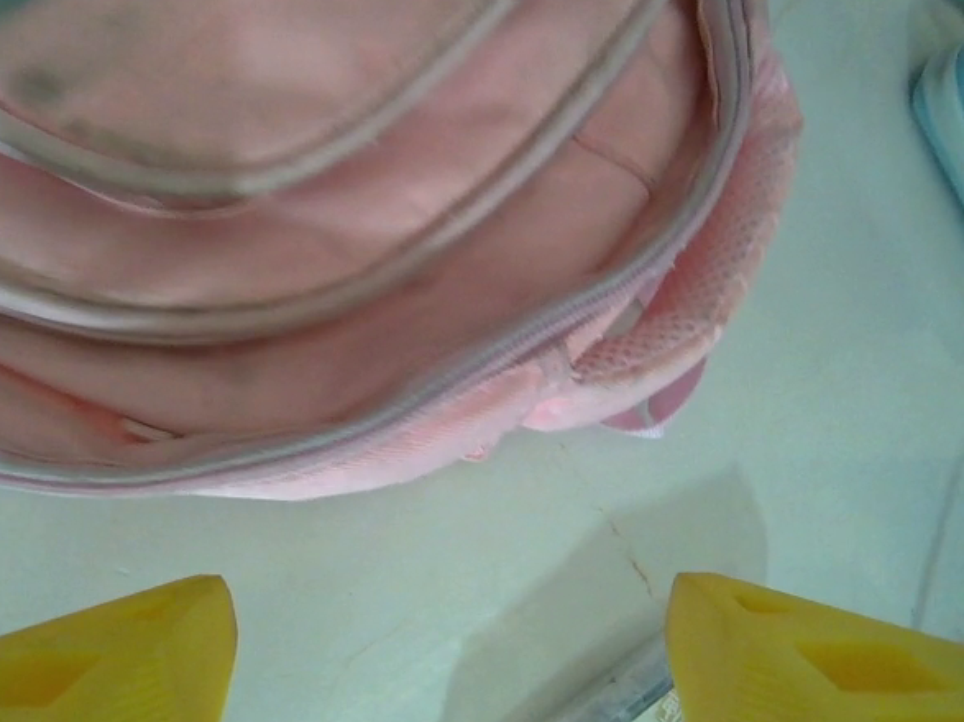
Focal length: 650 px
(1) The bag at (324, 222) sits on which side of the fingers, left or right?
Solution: left
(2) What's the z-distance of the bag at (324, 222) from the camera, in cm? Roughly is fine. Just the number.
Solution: 13
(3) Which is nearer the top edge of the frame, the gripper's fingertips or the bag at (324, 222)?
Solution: the bag at (324, 222)
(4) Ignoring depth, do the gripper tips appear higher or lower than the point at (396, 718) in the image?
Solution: higher
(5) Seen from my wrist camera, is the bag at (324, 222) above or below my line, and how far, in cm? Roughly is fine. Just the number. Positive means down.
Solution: -4
